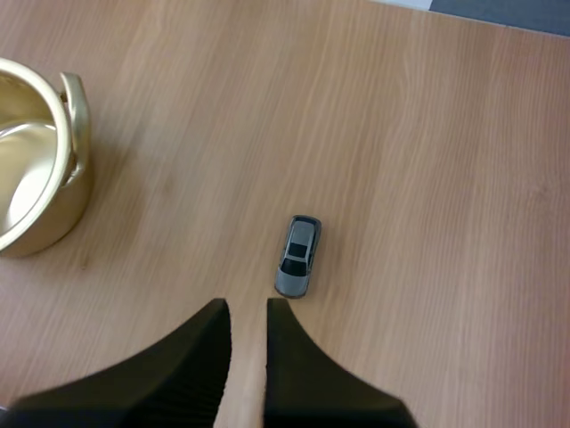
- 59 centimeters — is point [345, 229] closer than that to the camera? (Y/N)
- Y
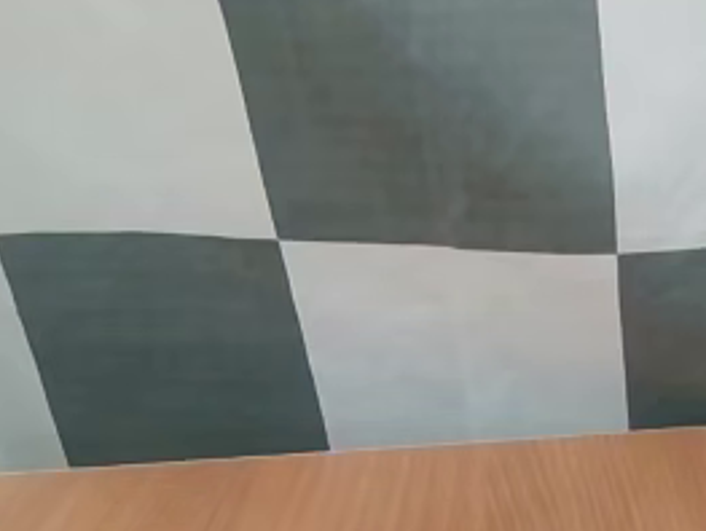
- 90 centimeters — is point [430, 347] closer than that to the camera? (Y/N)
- Y
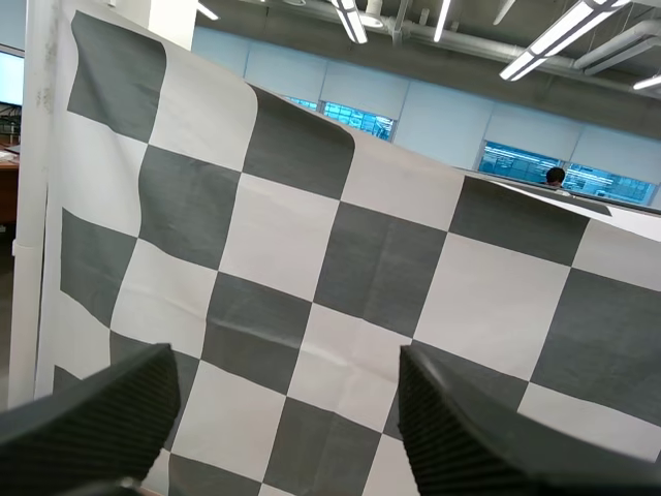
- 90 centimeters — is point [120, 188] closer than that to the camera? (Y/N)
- Y
